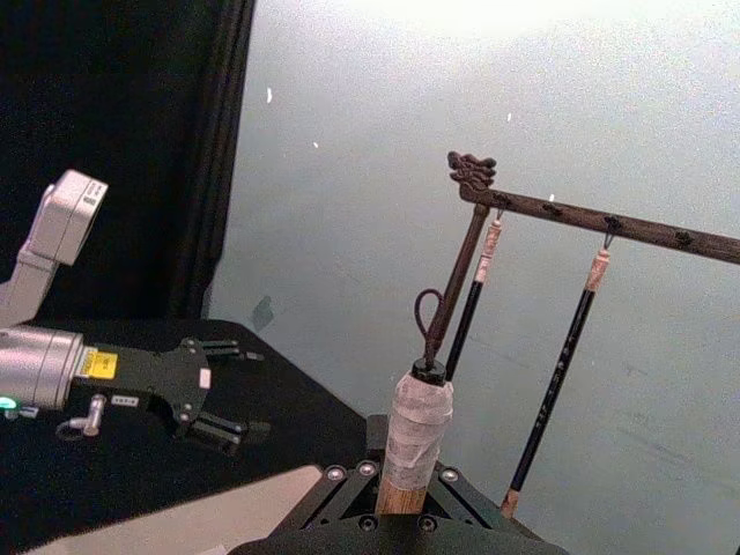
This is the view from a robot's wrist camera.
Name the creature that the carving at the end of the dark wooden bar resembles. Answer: a dragon
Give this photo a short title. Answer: Robot gripper at a brush rack
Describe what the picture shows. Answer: A black gripper holds a brush with a tape-wrapped handle near a dark wooden rack where other brushes hang, with a silver robot arm on the left.
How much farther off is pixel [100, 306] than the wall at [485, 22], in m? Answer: By about 0.341 m.
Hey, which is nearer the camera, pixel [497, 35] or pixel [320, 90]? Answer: That's pixel [497, 35].
